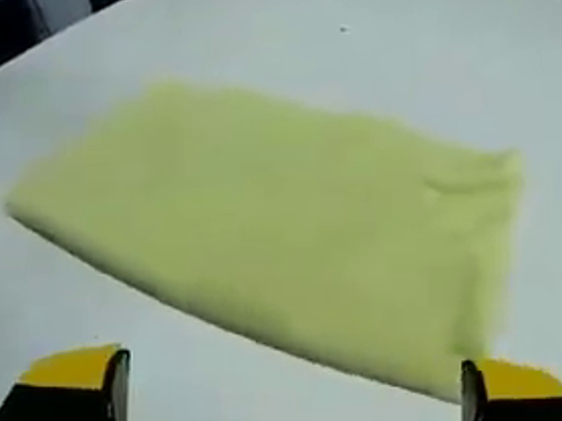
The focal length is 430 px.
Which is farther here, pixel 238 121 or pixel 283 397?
pixel 238 121

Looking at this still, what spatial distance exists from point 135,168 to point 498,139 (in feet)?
1.035

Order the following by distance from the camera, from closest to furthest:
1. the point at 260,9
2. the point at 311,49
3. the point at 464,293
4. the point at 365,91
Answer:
1. the point at 464,293
2. the point at 365,91
3. the point at 311,49
4. the point at 260,9

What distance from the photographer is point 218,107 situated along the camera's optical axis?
15.40 inches

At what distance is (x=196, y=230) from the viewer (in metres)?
0.281

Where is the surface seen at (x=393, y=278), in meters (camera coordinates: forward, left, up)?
(0.246, -0.067, -0.042)

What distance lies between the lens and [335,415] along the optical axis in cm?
18.8

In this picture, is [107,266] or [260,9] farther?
[260,9]

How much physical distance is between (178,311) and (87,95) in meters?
0.319

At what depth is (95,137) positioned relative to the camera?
36.9 cm

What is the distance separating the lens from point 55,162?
346 millimetres

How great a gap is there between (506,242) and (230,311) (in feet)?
0.601

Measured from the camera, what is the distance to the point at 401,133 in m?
0.347

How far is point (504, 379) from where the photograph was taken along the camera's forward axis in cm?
8.7

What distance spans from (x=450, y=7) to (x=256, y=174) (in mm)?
543

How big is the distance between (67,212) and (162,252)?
95mm

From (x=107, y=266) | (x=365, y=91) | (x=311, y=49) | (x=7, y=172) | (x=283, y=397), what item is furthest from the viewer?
(x=311, y=49)

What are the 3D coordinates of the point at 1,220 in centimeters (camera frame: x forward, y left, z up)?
(29.4, 22.8, -1.4)

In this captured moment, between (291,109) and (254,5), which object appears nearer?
(291,109)

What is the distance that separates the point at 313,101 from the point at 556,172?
236 millimetres

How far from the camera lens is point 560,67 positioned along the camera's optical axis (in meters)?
0.460

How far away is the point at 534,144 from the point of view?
0.337 meters

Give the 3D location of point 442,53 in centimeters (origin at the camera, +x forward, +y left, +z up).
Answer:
(48.0, -20.3, 19.3)
